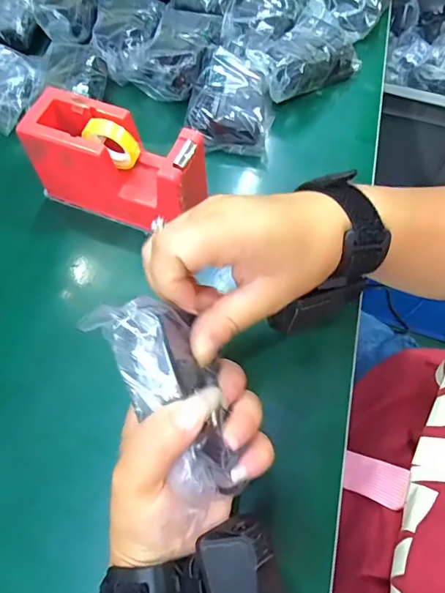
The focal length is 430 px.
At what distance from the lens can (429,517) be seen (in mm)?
210

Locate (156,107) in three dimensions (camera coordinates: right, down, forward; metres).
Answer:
(-0.064, -0.186, 0.425)

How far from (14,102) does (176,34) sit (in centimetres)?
16.4

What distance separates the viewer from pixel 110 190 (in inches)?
12.99

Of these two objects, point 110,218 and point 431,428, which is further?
point 110,218

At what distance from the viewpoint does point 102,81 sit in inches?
15.38

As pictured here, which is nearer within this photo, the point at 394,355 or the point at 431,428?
the point at 431,428

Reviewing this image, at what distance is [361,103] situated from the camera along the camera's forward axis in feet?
1.361

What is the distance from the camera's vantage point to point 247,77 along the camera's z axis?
1.279 feet

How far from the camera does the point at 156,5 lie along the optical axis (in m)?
0.443

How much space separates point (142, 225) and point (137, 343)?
0.596 feet

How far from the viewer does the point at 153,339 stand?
7.56 inches

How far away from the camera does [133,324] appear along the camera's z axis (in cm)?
19.1

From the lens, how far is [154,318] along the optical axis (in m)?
0.193

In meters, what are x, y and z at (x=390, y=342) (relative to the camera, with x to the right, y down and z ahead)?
(0.191, 0.052, 0.492)

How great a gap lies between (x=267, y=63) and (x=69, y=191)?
0.712ft

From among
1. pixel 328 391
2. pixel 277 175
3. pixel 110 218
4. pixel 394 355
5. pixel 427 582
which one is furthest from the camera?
pixel 394 355

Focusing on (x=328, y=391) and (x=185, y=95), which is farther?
(x=185, y=95)

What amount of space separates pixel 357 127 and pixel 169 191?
211mm

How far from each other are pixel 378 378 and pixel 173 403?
30.7 cm

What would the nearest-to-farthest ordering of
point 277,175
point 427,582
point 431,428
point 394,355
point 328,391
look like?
point 427,582 → point 431,428 → point 328,391 → point 277,175 → point 394,355

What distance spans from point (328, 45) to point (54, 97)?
0.257 metres

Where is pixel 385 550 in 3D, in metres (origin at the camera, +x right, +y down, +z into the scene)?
(0.114, 0.177, 0.303)
